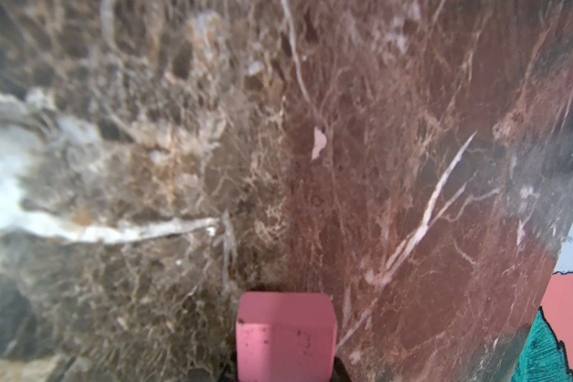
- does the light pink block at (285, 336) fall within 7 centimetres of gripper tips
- yes
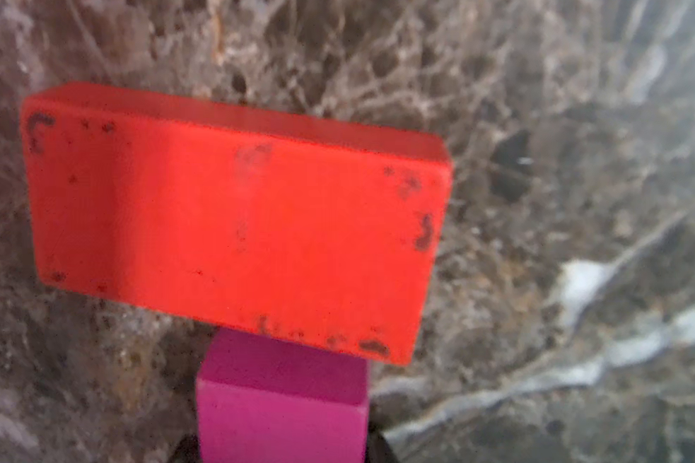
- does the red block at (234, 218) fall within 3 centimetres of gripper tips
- no
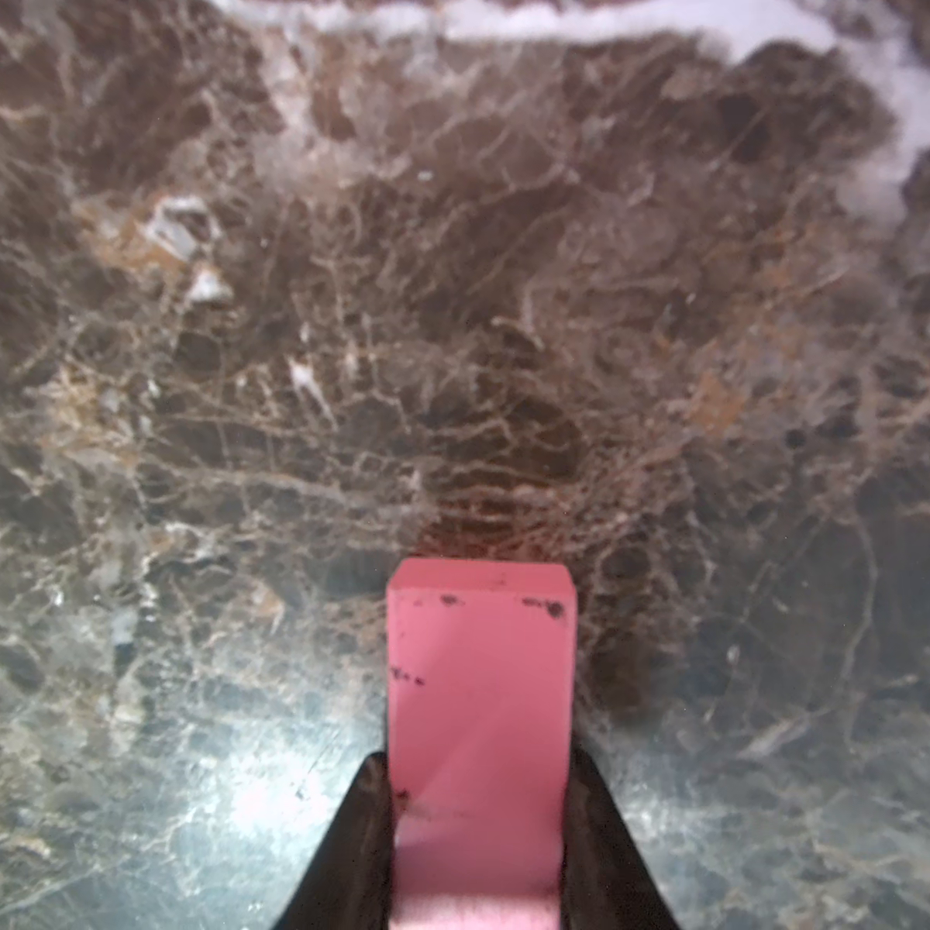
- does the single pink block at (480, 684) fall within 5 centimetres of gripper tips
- yes
